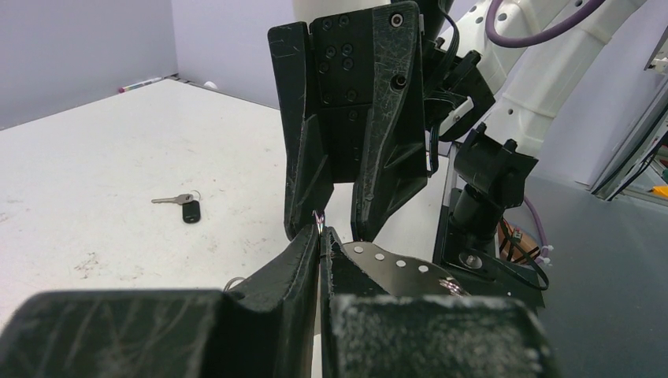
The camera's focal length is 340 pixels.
Check if the surface at (70, 129) is closer to camera than the surface at (565, 298). Write 1 for yes and 0 for no.
0
What's the depth of the surface at (223, 183) in this frame in cm?
51.8 cm
Of the surface at (602, 238) and the surface at (59, 85), which is a longer way from the camera?
the surface at (59, 85)
How much distance separates the camera from the surface at (299, 172) in cm?
16.7 cm
Can you tell how far the surface at (241, 73) is from the camera in cm?
85.9 cm
Measure the surface at (59, 85) to the surface at (241, 73), straight line. Use cm.
37.6 cm
